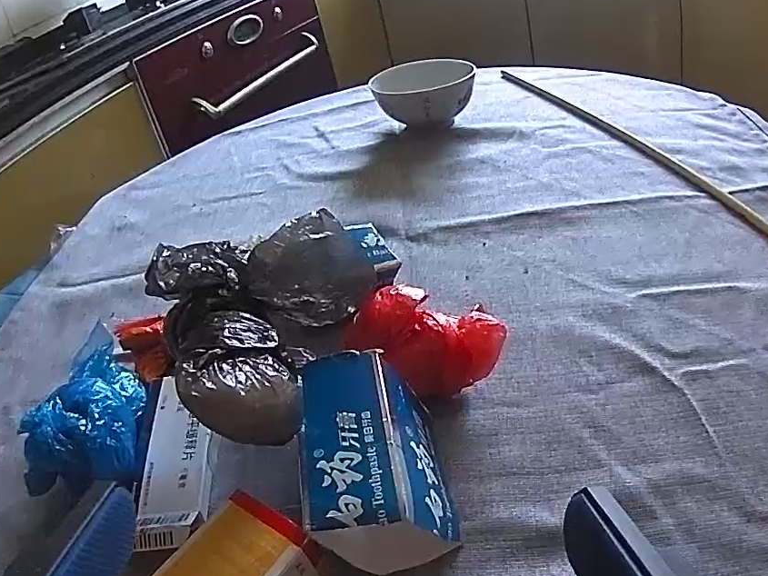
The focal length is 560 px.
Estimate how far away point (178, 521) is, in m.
0.25
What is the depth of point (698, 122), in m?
0.47
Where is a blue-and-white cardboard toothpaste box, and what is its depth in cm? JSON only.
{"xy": [374, 488], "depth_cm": 20.5}
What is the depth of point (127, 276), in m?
0.48
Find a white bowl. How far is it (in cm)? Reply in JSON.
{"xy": [439, 98], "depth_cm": 51.7}
